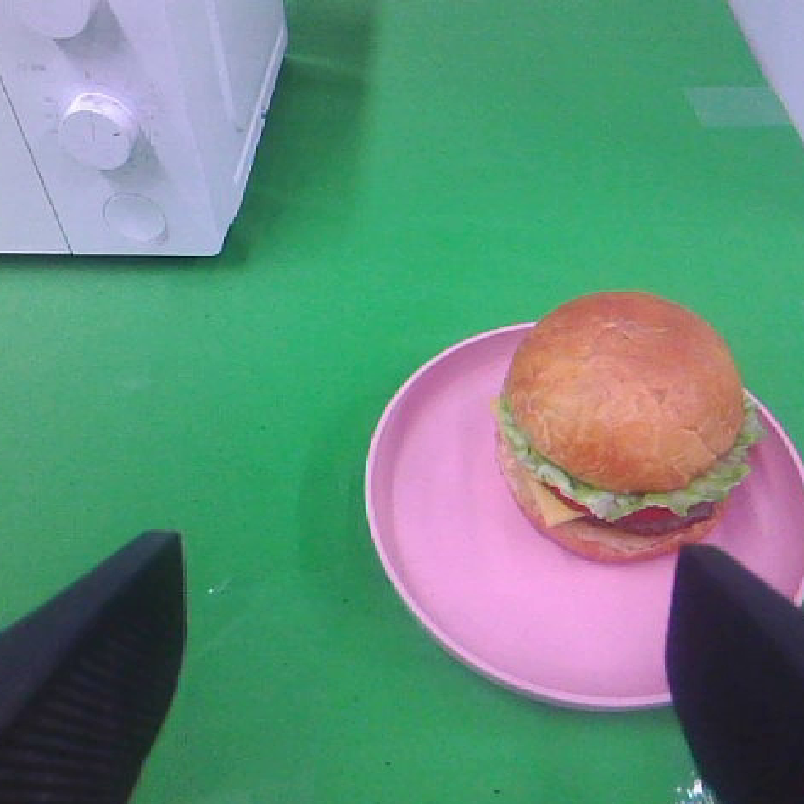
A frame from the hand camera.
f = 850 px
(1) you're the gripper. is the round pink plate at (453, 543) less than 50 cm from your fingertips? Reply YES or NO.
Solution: YES
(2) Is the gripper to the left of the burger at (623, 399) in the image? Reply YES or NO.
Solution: YES
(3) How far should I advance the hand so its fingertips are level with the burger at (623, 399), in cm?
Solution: Still 23 cm.
